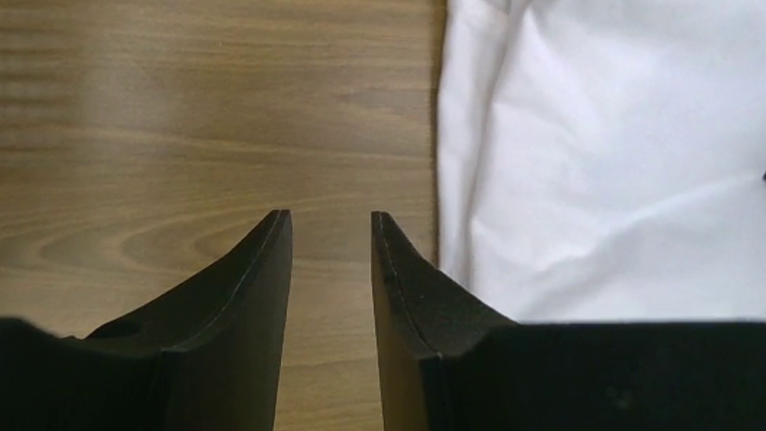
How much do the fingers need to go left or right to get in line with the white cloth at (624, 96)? 15.2 centimetres to the right
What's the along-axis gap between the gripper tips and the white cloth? around 13.4 centimetres
